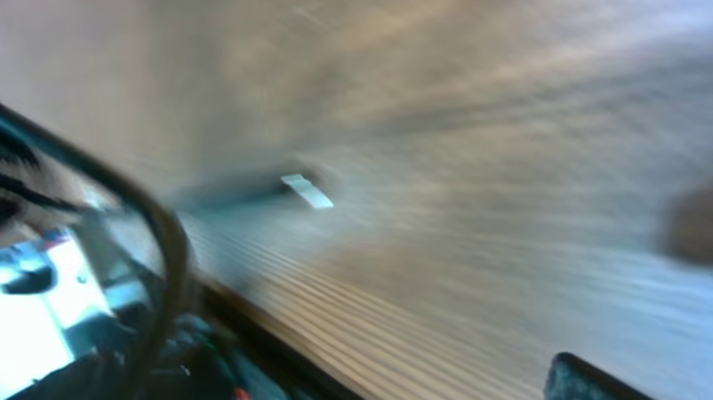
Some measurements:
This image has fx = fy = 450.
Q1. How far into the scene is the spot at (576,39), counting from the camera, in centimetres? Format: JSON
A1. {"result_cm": 10.3}

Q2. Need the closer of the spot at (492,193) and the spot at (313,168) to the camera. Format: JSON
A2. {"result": "spot at (492,193)"}

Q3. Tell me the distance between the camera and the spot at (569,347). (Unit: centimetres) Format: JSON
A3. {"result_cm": 13.6}

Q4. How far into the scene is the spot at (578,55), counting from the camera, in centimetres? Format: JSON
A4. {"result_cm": 10.4}

